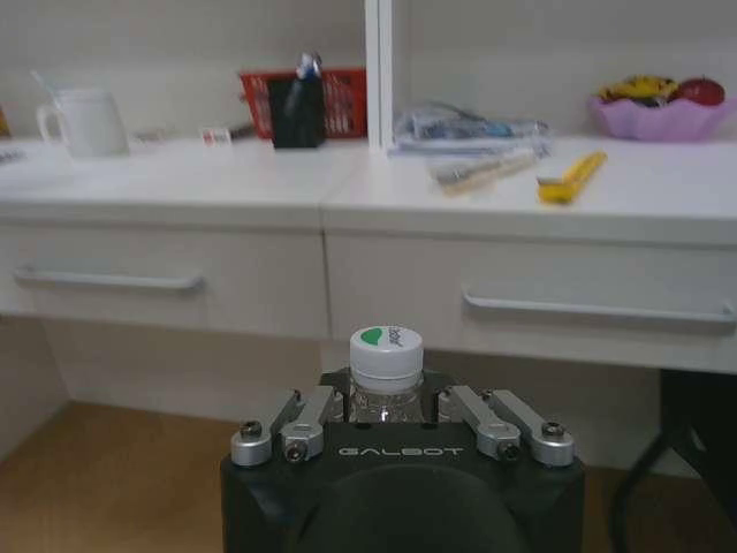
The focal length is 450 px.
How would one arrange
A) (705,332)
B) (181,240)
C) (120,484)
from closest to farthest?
(705,332) → (181,240) → (120,484)

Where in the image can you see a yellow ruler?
(574,177)

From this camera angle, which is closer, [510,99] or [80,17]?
[510,99]

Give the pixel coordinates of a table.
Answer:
[344,203]

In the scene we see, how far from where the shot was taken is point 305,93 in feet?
2.32

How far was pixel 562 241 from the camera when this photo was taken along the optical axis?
0.39 m

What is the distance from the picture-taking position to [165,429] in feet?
4.09

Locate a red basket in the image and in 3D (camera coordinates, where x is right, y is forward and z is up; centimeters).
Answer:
(343, 104), at (-3.5, 79.7, 31.1)

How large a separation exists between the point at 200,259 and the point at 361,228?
0.578 ft

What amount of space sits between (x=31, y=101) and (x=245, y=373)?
0.84 m

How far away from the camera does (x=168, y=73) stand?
98.5cm

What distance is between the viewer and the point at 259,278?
46.6 centimetres

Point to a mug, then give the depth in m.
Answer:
(82,121), 0.712 m

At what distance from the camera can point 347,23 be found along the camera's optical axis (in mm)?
872

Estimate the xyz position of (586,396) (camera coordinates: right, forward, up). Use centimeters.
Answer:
(51.2, 102.7, -26.9)

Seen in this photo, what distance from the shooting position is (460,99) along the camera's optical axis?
0.87m

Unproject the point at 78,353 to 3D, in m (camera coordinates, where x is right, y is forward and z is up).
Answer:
(-0.805, 1.264, -0.207)

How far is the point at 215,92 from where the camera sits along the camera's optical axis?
0.98m

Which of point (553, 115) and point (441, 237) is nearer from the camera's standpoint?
point (441, 237)

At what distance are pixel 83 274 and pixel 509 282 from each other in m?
0.46

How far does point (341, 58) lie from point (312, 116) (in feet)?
0.85

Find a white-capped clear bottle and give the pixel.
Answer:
[386, 372]
